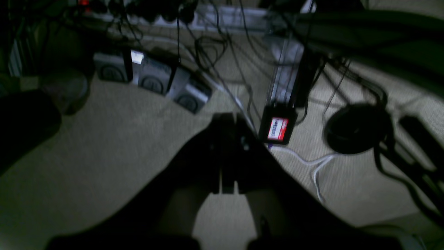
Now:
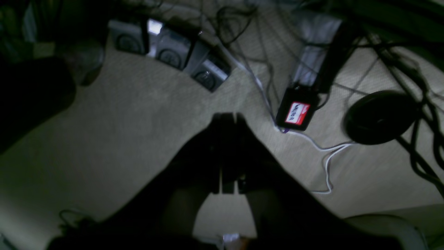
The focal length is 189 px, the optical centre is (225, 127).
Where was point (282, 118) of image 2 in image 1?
[265, 134]
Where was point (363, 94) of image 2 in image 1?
[337, 108]
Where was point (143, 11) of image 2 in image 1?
[125, 44]
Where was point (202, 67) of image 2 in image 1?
[184, 91]
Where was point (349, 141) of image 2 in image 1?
[332, 152]
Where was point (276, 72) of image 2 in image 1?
[255, 91]
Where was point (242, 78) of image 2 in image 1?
[223, 99]
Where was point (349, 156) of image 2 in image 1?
[335, 168]
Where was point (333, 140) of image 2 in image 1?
[318, 152]
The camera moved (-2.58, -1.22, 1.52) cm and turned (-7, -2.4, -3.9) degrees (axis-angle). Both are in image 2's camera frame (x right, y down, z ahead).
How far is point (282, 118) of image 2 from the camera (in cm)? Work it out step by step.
Match in image 1: (265, 134)
Lens distortion: small
Corrected for the turn = (265, 134) rotated by (7, 2.4, 3.9) degrees = (274, 114)
Parallax in x = 274 - 282 = -8 px, too small to triangulate
Depth ≈ 60.8 cm
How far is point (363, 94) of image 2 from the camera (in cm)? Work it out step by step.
Match in image 1: (337, 108)
Lens distortion: small
Corrected for the turn = (337, 108) rotated by (7, 2.4, 3.9) degrees = (352, 92)
Parallax in x = 352 - 363 = -11 px
Pixels from centre = 352 - 225 = 127 px
Depth = (focal length × move right - pixels from centre × move ahead) / parallax = (189 × (-2.58) - 127 × 1.52) / (-11) = (-487.62 - 193.04) / (-11) = -680.66 / (-11) = 61.9 cm
